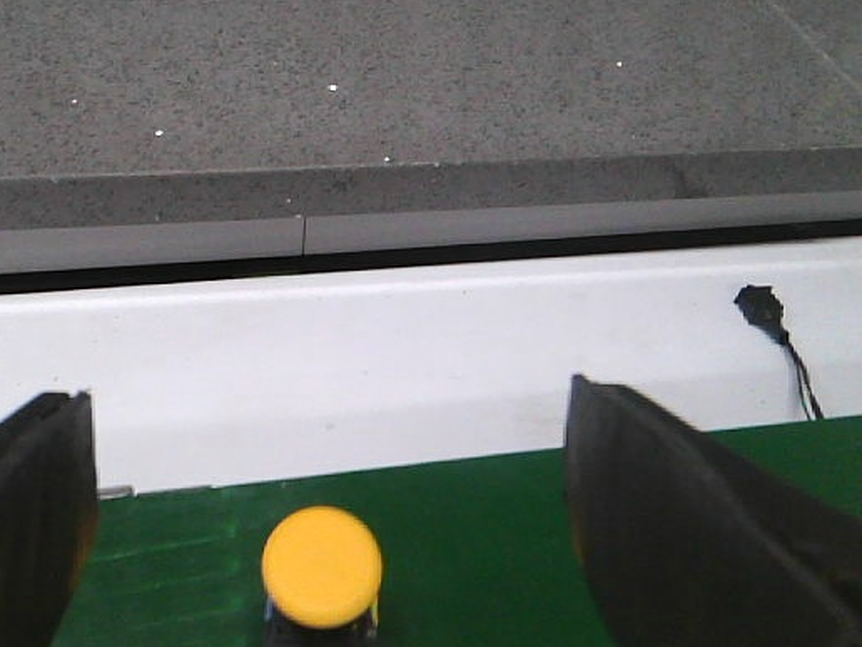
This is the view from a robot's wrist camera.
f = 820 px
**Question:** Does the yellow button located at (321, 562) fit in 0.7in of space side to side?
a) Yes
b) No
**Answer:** b

